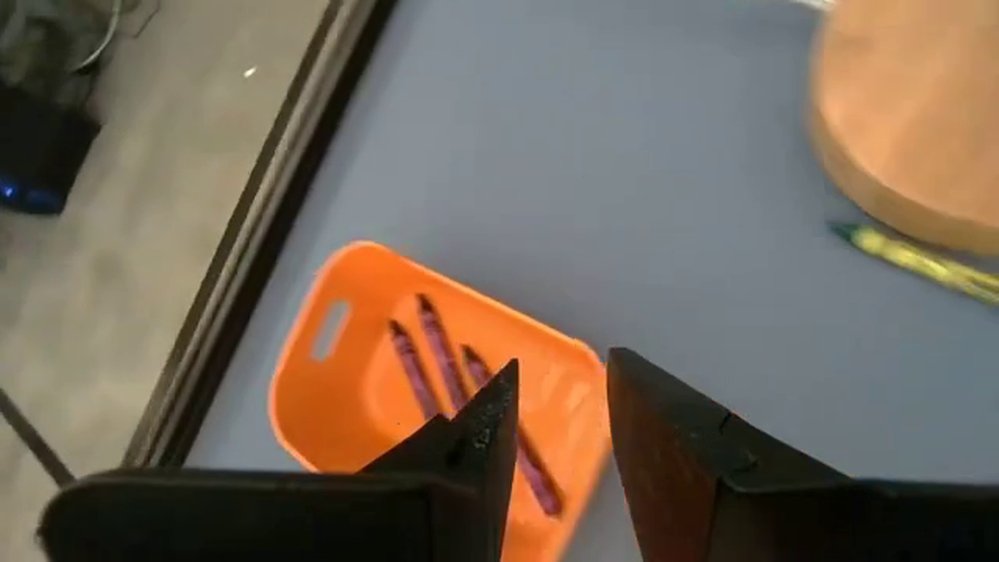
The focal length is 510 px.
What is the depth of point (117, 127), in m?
2.050
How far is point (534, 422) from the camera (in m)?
0.245
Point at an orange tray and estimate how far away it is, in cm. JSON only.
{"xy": [337, 367], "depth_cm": 26.8}
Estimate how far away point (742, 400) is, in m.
0.215
